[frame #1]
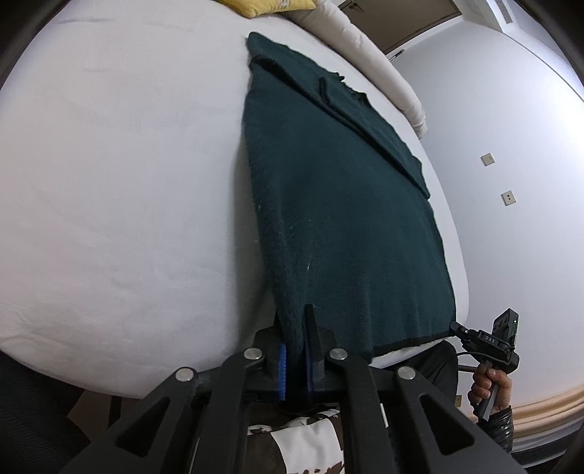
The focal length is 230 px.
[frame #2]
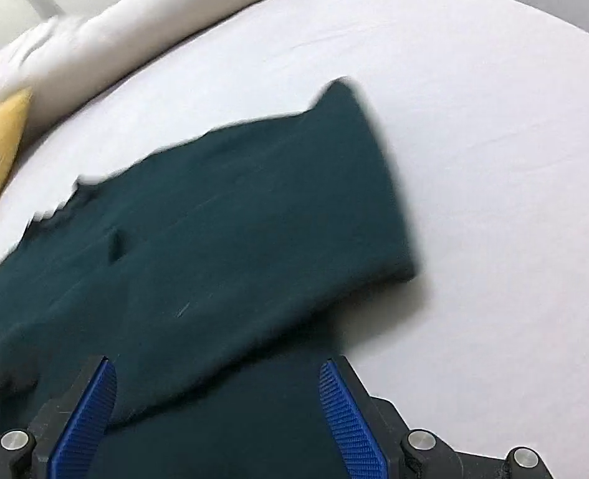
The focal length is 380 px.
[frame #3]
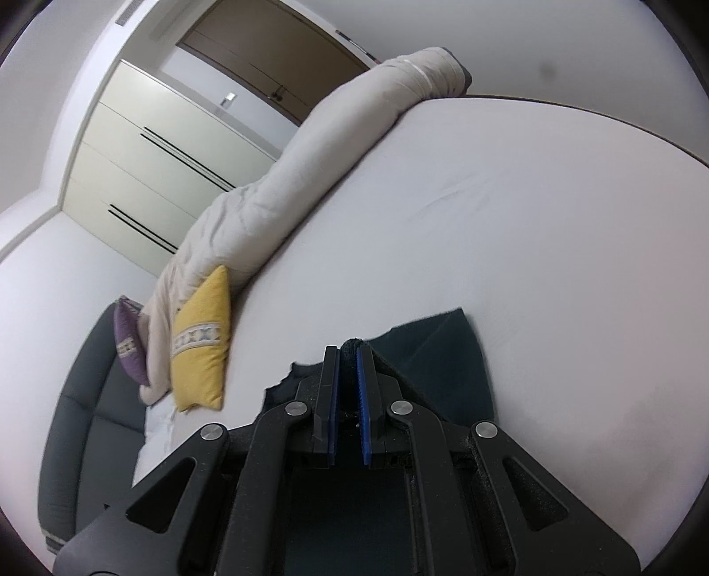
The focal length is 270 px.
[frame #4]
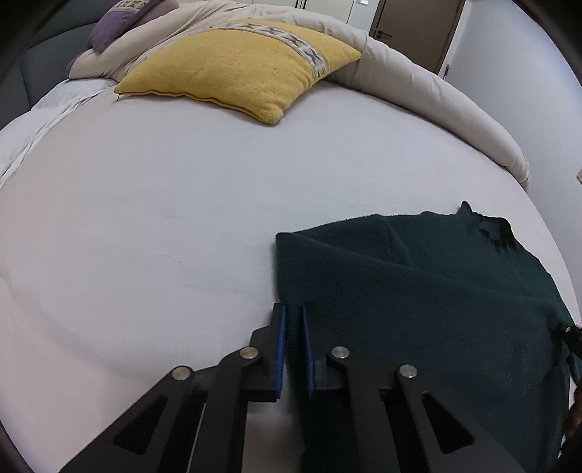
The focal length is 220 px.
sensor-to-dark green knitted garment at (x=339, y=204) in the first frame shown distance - 18.7 cm
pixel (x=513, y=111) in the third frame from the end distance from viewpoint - 24.2 cm
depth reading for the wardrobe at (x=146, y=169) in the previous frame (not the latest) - 175.7 cm
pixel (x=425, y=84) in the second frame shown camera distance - 29.9 cm
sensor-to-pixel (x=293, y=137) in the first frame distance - 18.6 cm
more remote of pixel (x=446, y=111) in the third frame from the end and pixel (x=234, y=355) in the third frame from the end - pixel (x=446, y=111) in the third frame from the end
